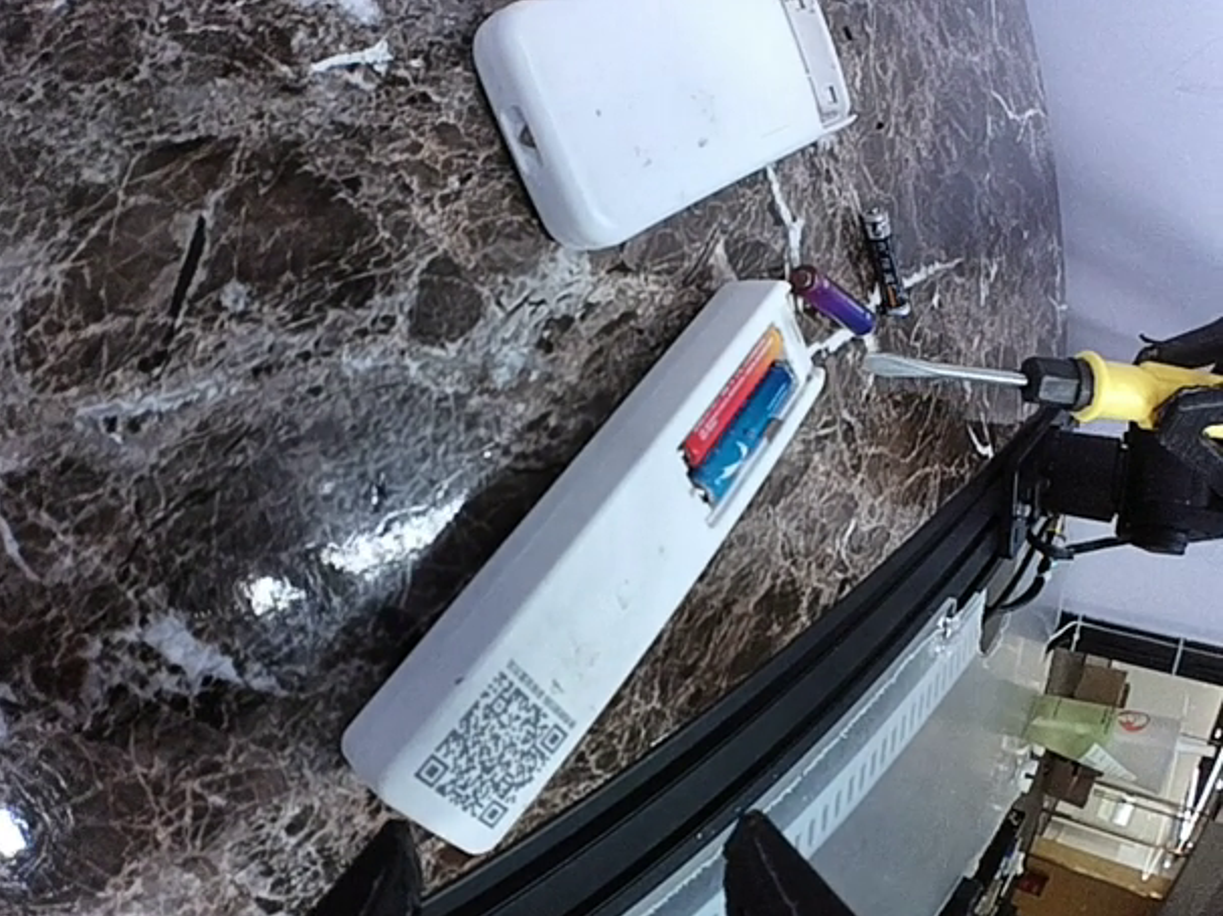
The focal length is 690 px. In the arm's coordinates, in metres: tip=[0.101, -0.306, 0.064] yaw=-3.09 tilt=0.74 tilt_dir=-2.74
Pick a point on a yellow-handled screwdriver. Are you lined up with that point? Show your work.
Yellow-handled screwdriver: pixel (1094, 388)
Where the gripper would land if lowered vertically: (455, 758)
Offset right in the image ~ 0.147 m
Offset up in the image ~ 0.066 m
Image right, in the arm's axes = (cos(yaw), sin(yaw)) = (cos(-3.09), sin(-3.09)) = (-0.999, -0.052)
Image up, in the arm's axes = (-sin(yaw), cos(yaw)) = (0.052, -0.999)
Move = offset right * image right + offset up * image up = 0.147 * (-0.999, -0.052) + 0.066 * (0.052, -0.999) = (-0.143, -0.074) m
Goal = tip + move = (0.101, -0.306) + (-0.143, -0.074) = (-0.042, -0.380) m
Distance to move = sqrt((-0.143)**2 + (-0.074)**2) = 0.161 m
Lined up (within 0.02 m)? 0.161 >= 0.02, so no
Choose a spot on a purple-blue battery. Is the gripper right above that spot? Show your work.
Purple-blue battery: pixel (830, 299)
Where the gripper would land if lowered vertically: (455, 758)
Offset right in the image ~ 0.142 m
Offset up in the image ~ 0.088 m
Image right, in the arm's axes = (cos(yaw), sin(yaw)) = (cos(-3.09), sin(-3.09)) = (-0.999, -0.052)
Image up, in the arm's axes = (-sin(yaw), cos(yaw)) = (0.052, -0.999)
Move = offset right * image right + offset up * image up = 0.142 * (-0.999, -0.052) + 0.088 * (0.052, -0.999) = (-0.137, -0.095) m
Goal = tip + move = (0.101, -0.306) + (-0.137, -0.095) = (-0.036, -0.401) m
Distance to move = sqrt((-0.137)**2 + (-0.095)**2) = 0.167 m
Lined up (within 0.02 m)? 0.167 >= 0.02, so no
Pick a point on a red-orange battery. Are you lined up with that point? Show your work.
Red-orange battery: pixel (767, 354)
Where the gripper would land if lowered vertically: (455, 758)
Offset right in the image ~ 0.092 m
Offset up in the image ~ 0.070 m
Image right, in the arm's axes = (cos(yaw), sin(yaw)) = (cos(-3.09), sin(-3.09)) = (-0.999, -0.052)
Image up, in the arm's axes = (-sin(yaw), cos(yaw)) = (0.052, -0.999)
Move = offset right * image right + offset up * image up = 0.092 * (-0.999, -0.052) + 0.070 * (0.052, -0.999) = (-0.088, -0.075) m
Goal = tip + move = (0.101, -0.306) + (-0.088, -0.075) = (0.013, -0.381) m
Distance to move = sqrt((-0.088)**2 + (-0.075)**2) = 0.116 m
Lined up (within 0.02 m)? 0.116 >= 0.02, so no
